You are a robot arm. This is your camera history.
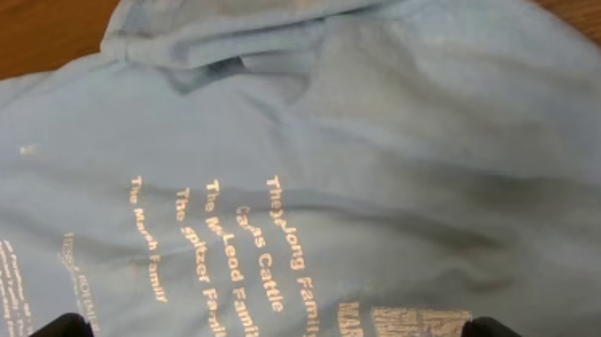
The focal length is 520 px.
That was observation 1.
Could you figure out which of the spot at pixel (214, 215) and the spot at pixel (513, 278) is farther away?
spot at pixel (214, 215)
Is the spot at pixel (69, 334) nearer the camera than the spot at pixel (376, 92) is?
yep
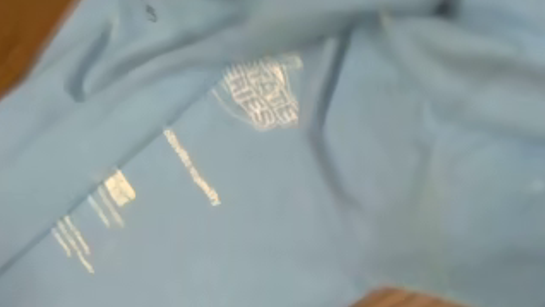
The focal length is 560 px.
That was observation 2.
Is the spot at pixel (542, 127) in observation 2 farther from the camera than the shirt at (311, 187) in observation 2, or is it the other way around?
shirt at (311, 187) in observation 2
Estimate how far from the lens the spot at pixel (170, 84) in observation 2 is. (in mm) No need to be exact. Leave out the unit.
398
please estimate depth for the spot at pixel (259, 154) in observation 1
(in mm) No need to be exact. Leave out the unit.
309
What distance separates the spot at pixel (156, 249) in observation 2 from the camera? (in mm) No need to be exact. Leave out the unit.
404
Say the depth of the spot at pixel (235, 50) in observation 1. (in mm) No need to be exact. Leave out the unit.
309
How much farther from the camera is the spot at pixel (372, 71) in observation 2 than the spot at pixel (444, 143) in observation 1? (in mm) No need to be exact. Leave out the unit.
61
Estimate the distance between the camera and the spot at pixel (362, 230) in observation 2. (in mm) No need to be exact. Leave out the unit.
344
